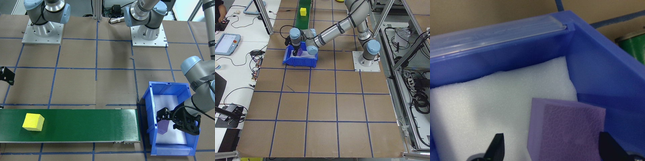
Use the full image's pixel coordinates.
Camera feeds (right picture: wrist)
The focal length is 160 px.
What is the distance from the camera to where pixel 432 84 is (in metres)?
0.167

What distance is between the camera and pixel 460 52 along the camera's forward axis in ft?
0.470

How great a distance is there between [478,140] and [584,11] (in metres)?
0.237

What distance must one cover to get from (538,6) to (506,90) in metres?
0.134

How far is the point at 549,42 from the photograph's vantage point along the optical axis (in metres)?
0.172

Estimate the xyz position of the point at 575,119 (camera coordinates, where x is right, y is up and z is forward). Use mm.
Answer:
(33, -35, 140)

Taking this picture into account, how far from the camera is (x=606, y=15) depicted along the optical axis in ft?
0.834

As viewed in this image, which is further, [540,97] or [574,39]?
[540,97]

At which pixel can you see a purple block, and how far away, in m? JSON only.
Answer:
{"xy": [571, 131], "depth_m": 0.138}

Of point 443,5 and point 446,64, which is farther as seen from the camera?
point 443,5

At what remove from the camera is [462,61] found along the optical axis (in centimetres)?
15.2

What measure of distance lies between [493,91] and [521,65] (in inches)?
1.79

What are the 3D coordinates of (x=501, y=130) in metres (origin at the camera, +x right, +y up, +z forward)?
(-0.045, -0.059, 0.184)

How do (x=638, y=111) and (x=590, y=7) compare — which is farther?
(x=590, y=7)

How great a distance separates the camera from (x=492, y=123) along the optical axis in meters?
0.182

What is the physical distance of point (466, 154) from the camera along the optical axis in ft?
0.572

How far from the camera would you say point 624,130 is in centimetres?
13.8

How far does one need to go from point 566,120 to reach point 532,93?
0.068 metres
